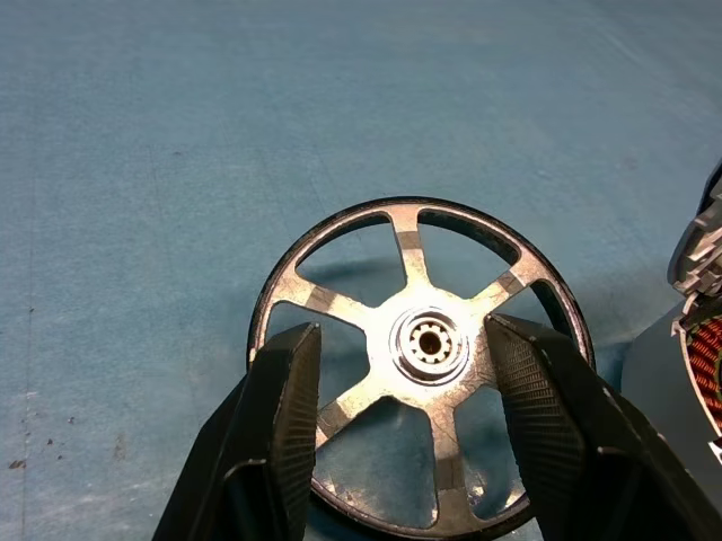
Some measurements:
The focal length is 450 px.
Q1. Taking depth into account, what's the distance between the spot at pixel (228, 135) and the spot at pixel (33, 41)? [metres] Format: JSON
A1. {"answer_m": 0.095}

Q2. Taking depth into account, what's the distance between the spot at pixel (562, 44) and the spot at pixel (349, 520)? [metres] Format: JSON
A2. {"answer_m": 0.339}

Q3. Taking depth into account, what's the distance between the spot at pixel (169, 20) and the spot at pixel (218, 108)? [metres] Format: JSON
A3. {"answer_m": 0.073}

